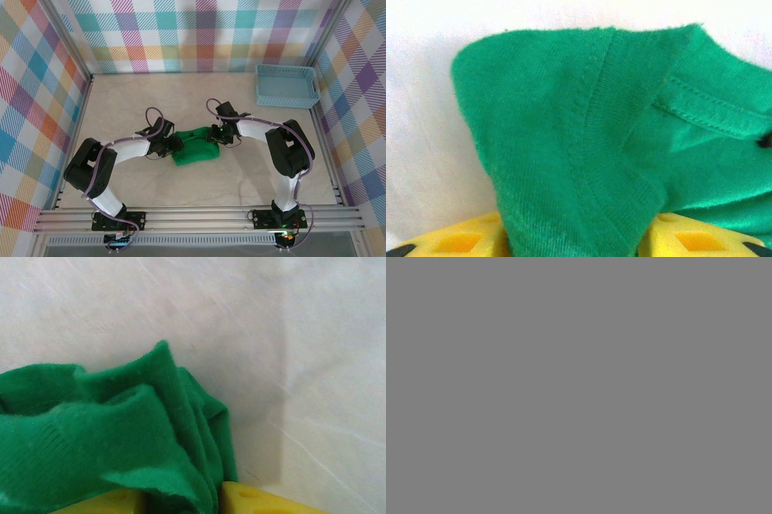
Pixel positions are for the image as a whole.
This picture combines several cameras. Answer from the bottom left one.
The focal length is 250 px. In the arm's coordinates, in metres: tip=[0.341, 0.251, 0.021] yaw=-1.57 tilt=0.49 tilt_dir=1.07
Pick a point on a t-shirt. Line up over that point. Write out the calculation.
T-shirt: pixel (93, 431)
Spot straight below the gripper: (183, 494)
Offset right in the picture ≈ -0.010 m
Offset up in the picture ≈ 0.034 m
Picture right, in the arm's axes = (cos(yaw), sin(yaw)) = (cos(-1.57), sin(-1.57)) = (0.001, -1.000)
Picture up, in the arm's axes = (-sin(yaw), cos(yaw)) = (1.000, 0.001)
Move = offset right × picture right + offset up × picture up = -0.010 × (0.001, -1.000) + 0.034 × (1.000, 0.001) = (0.034, 0.010) m
Target = tip + move = (0.341, 0.251) + (0.034, 0.010) = (0.375, 0.261) m
Distance to move = √(0.034² + 0.010²) = 0.035 m
Lined up already (within 0.02 m)? 0.035 ≥ 0.02, so no
